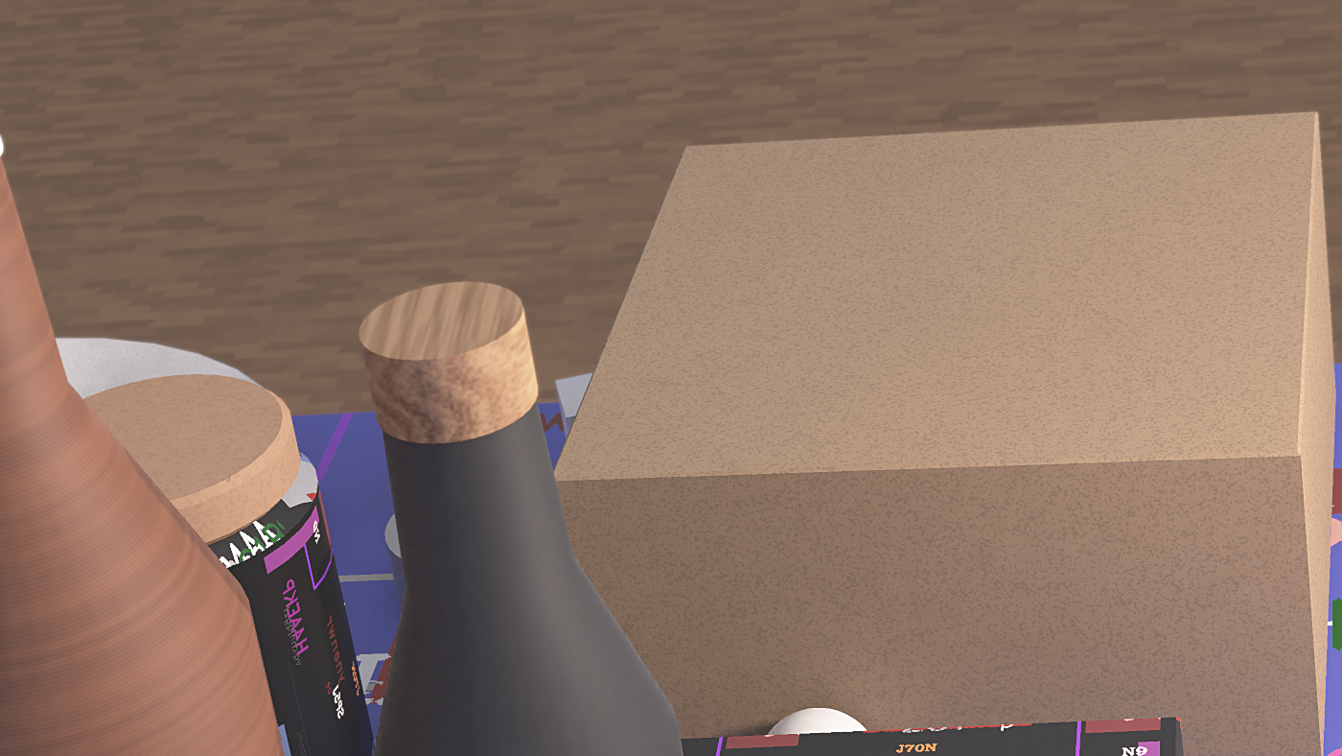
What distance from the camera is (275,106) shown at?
295.7 centimetres

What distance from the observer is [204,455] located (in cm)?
88.1

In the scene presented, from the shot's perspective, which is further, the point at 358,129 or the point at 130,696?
the point at 358,129

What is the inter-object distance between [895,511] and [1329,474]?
170 mm

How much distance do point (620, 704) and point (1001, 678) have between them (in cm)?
23.1

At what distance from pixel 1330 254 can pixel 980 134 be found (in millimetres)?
1485

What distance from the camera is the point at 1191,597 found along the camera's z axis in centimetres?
85.7

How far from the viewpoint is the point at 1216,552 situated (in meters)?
0.849

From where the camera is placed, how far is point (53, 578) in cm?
61.3

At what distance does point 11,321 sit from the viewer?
0.605 meters

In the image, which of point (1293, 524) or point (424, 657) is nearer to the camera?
point (424, 657)

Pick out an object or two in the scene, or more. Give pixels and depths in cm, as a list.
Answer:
- box [976,433]: 86.2 cm

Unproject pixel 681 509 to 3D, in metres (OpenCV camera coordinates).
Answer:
(0.002, 0.032, 0.870)

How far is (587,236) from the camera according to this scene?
8.690 ft

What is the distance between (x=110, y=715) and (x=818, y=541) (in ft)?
0.935

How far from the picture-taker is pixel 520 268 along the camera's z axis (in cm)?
261.7

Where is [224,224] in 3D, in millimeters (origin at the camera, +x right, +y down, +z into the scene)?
(-346, -118, 2760)

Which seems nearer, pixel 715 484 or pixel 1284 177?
pixel 715 484
